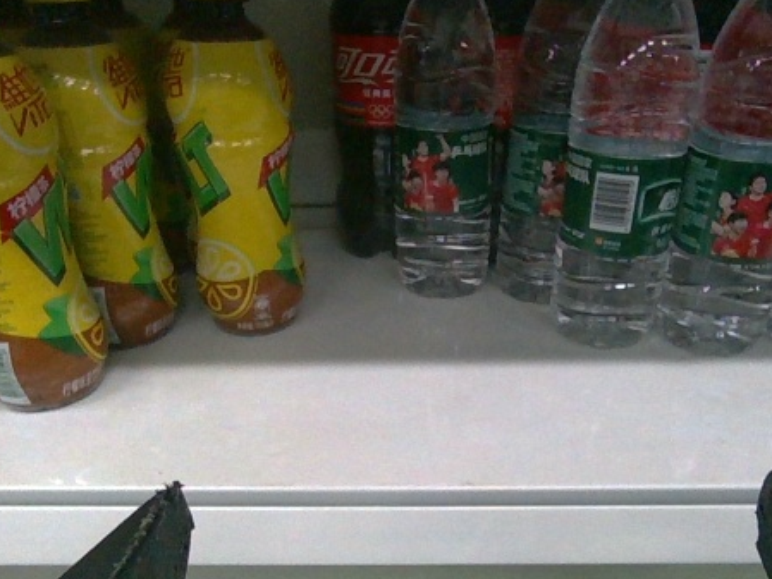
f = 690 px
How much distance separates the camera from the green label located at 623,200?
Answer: 368 millimeters
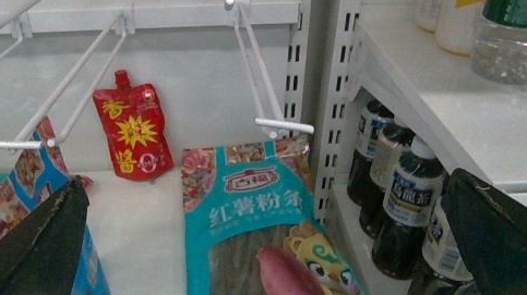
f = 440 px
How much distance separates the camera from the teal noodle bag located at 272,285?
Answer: 456 millimeters
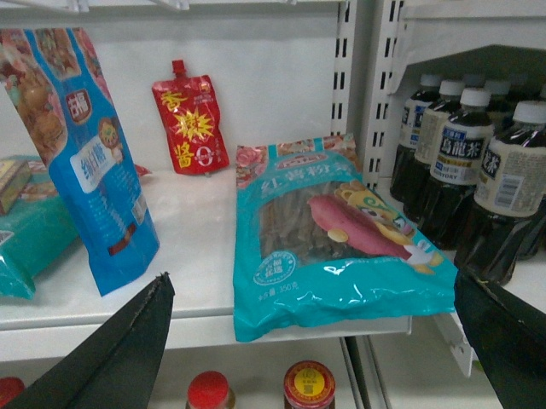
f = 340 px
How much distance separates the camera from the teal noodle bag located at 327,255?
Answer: 311 millimeters
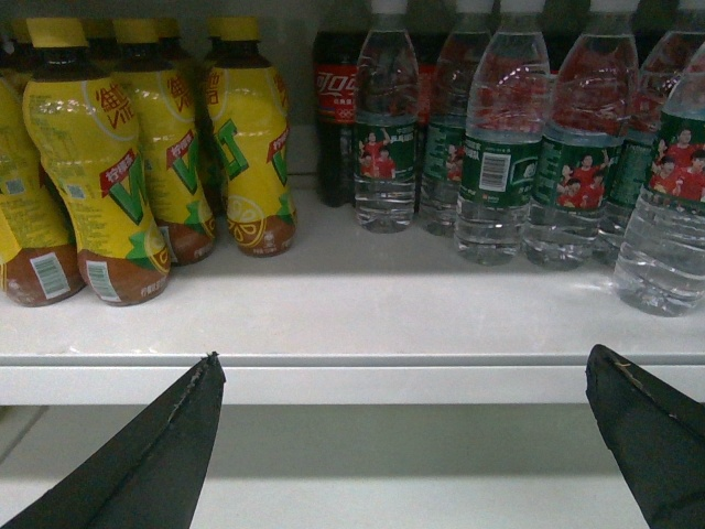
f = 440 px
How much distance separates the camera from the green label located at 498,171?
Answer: 369 millimeters
